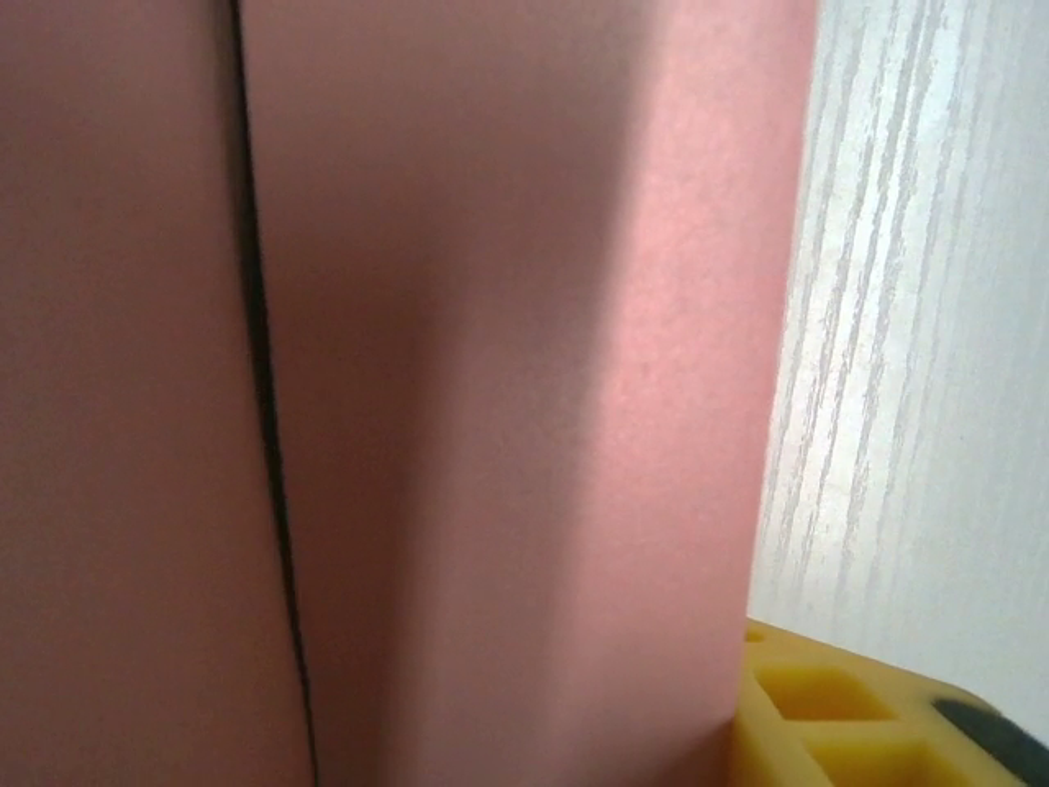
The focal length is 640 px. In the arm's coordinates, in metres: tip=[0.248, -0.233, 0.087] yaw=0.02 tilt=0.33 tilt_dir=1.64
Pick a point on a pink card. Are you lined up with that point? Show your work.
Pink card: pixel (525, 363)
Going straight down, the gripper lands at: (532, 632)
Error right in the picture ≈ 0.000 m
Error up in the picture ≈ 0.042 m
Picture right, in the arm's axes = (cos(yaw), sin(yaw)) = (cos(0.02), sin(0.02)) = (1.000, 0.020)
Picture up, in the arm's axes = (-sin(yaw), cos(yaw)) = (-0.020, 1.000)
Move = error right × picture right + error up × picture up = 0.000 × (1.000, 0.020) + 0.042 × (-0.020, 1.000) = (-0.001, 0.042) m
Goal = tip + move = (0.248, -0.233) + (-0.001, 0.042) = (0.247, -0.191) m
Distance to move = √((-0.001)² + 0.042²) = 0.042 m
Lined up (within 0.02 m)? 0.042 ≥ 0.02, so no
